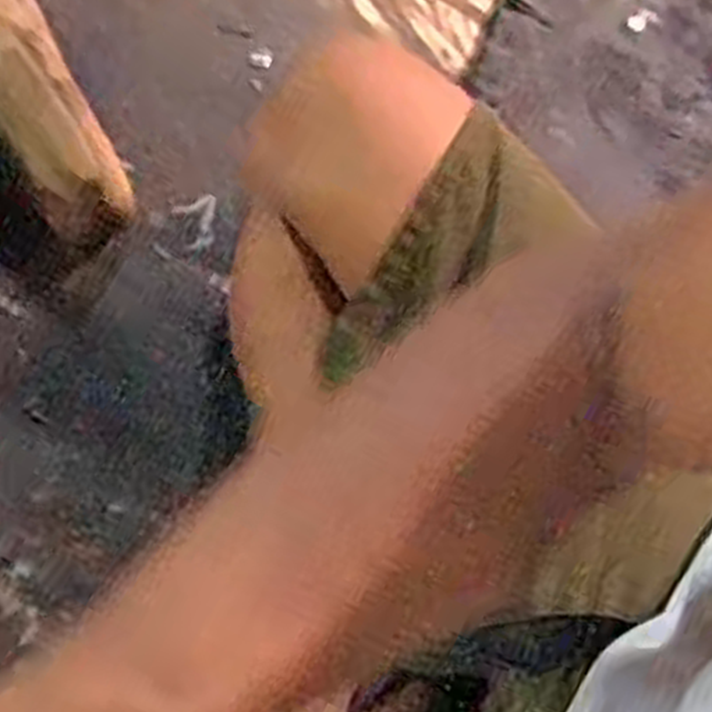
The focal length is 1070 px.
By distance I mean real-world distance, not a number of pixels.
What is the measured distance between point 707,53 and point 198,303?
38.3 centimetres

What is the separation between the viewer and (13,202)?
0.67 meters

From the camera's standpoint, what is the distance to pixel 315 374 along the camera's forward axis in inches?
21.15

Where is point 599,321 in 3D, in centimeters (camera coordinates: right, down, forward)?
(12.0, -1.7, 54.5)

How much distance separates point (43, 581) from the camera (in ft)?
2.05

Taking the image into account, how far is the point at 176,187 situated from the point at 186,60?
91mm

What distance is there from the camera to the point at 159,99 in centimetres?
69.6

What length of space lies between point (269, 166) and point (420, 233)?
9.0cm

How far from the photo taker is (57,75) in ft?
2.13

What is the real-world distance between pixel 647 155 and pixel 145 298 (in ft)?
1.11

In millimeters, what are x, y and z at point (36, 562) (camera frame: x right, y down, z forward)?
(-193, 124, 626)

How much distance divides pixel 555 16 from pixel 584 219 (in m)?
0.24

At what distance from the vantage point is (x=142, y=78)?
69.9 centimetres

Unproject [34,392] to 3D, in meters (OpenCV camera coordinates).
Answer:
(-0.203, 0.023, 0.654)

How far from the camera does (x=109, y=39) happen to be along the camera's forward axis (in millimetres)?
706

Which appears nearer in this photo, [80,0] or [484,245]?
[484,245]

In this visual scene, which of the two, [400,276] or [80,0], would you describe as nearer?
[400,276]

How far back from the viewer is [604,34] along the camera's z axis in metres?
0.74

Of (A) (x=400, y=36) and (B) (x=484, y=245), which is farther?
(A) (x=400, y=36)

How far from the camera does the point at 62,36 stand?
0.70m

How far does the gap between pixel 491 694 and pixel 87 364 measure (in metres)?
0.32
